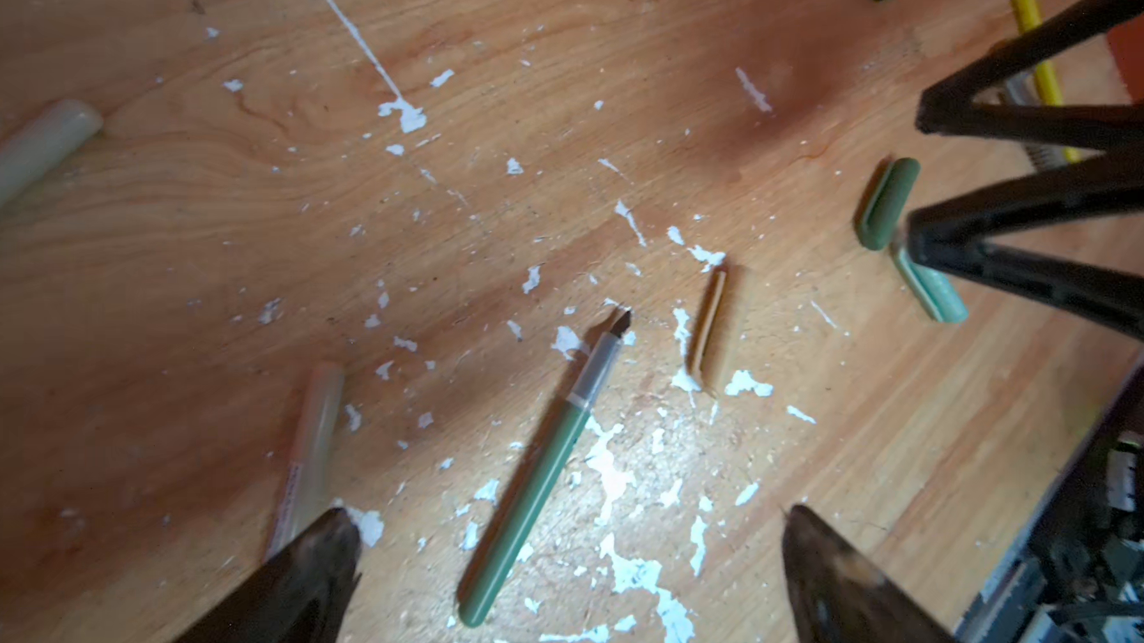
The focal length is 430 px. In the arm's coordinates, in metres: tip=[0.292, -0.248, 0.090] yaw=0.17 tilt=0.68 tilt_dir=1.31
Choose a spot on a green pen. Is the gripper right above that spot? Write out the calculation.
Green pen: pixel (540, 479)
Where the gripper would land: (496, 452)
Offset right in the picture ≈ 0.016 m
Offset up in the picture ≈ -0.009 m
Picture right, in the arm's axes = (cos(yaw), sin(yaw)) = (cos(0.17), sin(0.17)) = (0.986, 0.169)
Picture up, in the arm's axes = (-sin(yaw), cos(yaw)) = (-0.169, 0.986)
Move = offset right · picture right + offset up · picture up = 0.016 · (0.986, 0.169) + (-0.009) · (-0.169, 0.986) = (0.017, -0.006) m
Target = tip + move = (0.292, -0.248) + (0.017, -0.006) = (0.309, -0.254) m
Length of the move = √(0.017² + (-0.006)²) = 0.018 m
Lined up (within 0.02 m)? 0.018 < 0.02, so yes
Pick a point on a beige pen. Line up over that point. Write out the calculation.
Beige pen: pixel (310, 452)
Where the gripper would land: (496, 452)
Offset right in the picture ≈ -0.063 m
Offset up in the picture ≈ 0.007 m
Picture right, in the arm's axes = (cos(yaw), sin(yaw)) = (cos(0.17), sin(0.17)) = (0.986, 0.169)
Picture up, in the arm's axes = (-sin(yaw), cos(yaw)) = (-0.169, 0.986)
Move = offset right · picture right + offset up · picture up = -0.063 · (0.986, 0.169) + 0.007 · (-0.169, 0.986) = (-0.063, -0.004) m
Target = tip + move = (0.292, -0.248) + (-0.063, -0.004) = (0.229, -0.252) m
Length of the move = √((-0.063)² + (-0.004)²) = 0.063 m
Lined up before the move (within 0.02 m)? 0.063 ≥ 0.02, so no
